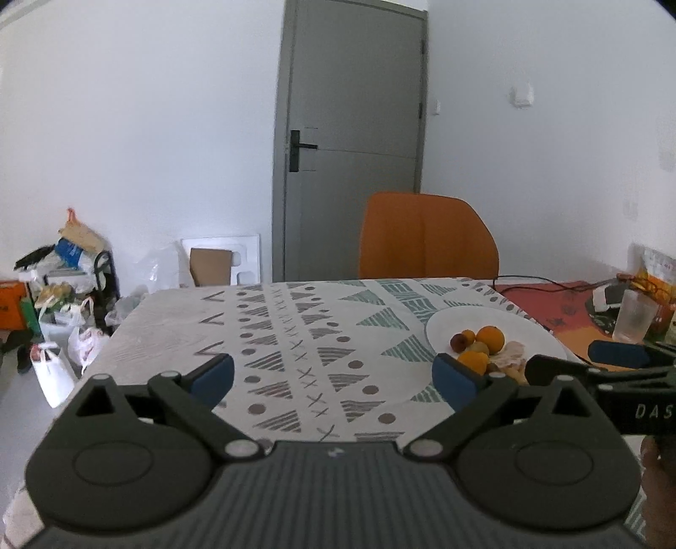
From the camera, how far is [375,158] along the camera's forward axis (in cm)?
172.5

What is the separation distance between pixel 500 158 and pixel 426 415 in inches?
48.86

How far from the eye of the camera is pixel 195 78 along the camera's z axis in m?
1.320

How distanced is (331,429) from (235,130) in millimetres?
1635

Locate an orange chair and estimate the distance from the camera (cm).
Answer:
[427,241], 93.2 cm

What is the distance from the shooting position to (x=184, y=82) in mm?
1311

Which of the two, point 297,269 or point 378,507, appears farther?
point 297,269

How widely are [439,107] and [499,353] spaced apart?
163.1cm

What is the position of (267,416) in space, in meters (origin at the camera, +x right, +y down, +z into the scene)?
(-0.068, 0.134, 0.288)

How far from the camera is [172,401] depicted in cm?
7.4

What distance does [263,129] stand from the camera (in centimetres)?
152.6

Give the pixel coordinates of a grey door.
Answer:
(355, 127)

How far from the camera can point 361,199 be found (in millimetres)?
1796

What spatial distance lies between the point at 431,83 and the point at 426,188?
2.214 ft

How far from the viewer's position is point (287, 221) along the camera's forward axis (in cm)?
174.1

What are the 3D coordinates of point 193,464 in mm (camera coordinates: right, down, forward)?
(-28, 36, 51)

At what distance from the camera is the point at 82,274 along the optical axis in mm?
1332

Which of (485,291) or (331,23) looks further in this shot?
(331,23)

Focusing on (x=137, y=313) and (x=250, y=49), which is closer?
(x=137, y=313)
